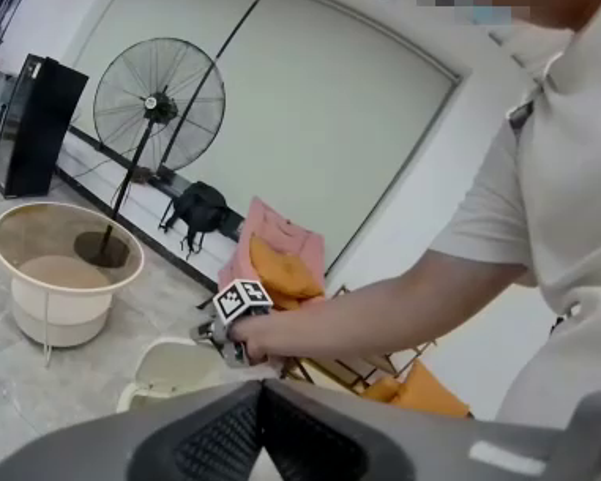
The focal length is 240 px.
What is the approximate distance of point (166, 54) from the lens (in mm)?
1002

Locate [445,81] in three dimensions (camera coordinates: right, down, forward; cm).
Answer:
(126.0, -134.3, 174.6)

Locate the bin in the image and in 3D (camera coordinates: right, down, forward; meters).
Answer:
[169, 372], at (-0.331, 0.345, 0.496)

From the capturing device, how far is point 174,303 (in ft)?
4.58

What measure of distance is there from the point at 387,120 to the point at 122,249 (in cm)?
202.7

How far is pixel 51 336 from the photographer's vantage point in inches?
21.76

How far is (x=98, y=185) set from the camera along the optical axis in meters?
1.69

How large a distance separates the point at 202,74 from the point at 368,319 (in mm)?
1393

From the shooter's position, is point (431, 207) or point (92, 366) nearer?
point (92, 366)

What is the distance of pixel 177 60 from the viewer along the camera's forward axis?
1.04 metres

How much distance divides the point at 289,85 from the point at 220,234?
1344 mm

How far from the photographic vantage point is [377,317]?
12.94 inches

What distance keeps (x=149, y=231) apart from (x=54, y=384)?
56.54 inches

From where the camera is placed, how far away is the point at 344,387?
154.3cm

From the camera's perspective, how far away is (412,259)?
5.689 ft

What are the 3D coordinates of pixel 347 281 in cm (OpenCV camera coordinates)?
(35.7, 30.1, 177.4)

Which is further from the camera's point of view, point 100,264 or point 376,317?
point 100,264

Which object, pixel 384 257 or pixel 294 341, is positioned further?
pixel 384 257
